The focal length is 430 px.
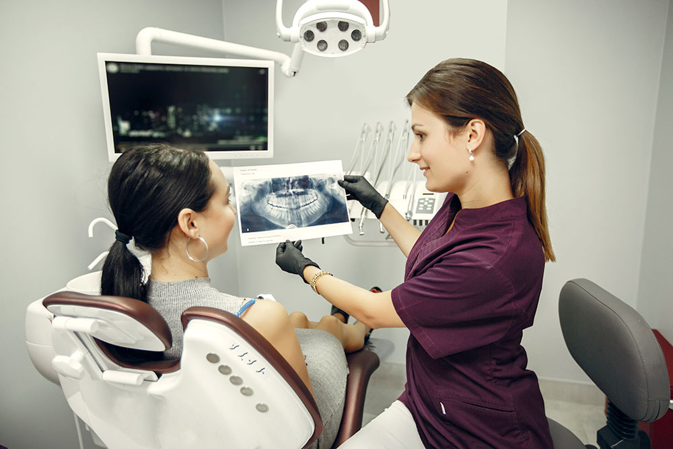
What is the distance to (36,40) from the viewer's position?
55.8 inches

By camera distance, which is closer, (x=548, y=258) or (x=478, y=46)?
(x=548, y=258)

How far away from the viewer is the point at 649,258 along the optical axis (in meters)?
1.99

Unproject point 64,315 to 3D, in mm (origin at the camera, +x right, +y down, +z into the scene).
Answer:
(-475, 159, 752)

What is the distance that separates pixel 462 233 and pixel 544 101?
4.20ft

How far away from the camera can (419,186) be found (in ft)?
5.80

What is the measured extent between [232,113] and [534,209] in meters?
1.21

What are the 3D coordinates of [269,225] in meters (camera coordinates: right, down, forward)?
(-0.24, 0.00, 1.56)

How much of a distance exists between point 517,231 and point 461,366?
37cm

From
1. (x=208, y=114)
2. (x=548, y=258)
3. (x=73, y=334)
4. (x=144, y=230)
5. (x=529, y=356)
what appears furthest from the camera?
(x=529, y=356)

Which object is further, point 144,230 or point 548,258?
point 548,258

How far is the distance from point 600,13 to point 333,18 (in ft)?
4.78

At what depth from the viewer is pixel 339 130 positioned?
2219 mm

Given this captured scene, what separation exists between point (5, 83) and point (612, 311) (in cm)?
186

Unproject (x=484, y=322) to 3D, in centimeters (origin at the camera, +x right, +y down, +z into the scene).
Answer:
(36, 23, 103)

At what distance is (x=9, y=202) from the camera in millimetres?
1369

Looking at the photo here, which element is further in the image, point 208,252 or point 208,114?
point 208,114

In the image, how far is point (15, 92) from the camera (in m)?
1.37

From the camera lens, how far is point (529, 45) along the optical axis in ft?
6.61

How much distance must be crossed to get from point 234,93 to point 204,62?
158 millimetres

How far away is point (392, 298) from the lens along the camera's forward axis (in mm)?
1082

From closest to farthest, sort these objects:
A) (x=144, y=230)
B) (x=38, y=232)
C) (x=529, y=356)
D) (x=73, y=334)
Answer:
(x=73, y=334) < (x=144, y=230) < (x=38, y=232) < (x=529, y=356)

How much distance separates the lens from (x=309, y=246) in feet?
7.91
